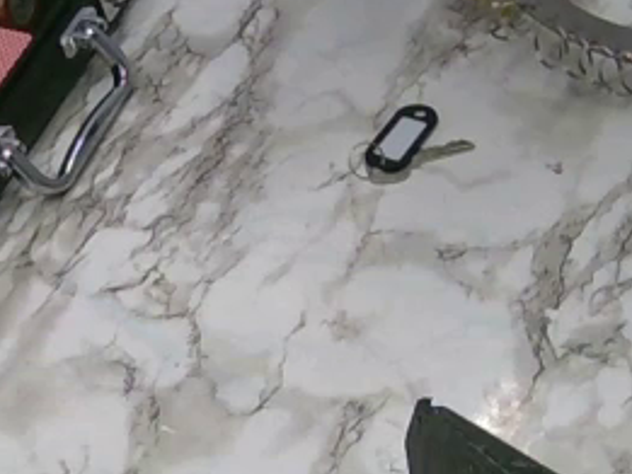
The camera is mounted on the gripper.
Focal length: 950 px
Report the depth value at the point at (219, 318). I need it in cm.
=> 42.1
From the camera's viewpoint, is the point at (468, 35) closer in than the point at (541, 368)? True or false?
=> false
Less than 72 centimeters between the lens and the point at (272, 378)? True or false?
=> true
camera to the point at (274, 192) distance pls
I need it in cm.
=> 46.7
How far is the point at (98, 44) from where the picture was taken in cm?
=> 51.1
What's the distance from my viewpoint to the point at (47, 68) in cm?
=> 49.8
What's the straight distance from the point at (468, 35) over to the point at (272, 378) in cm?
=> 23.1
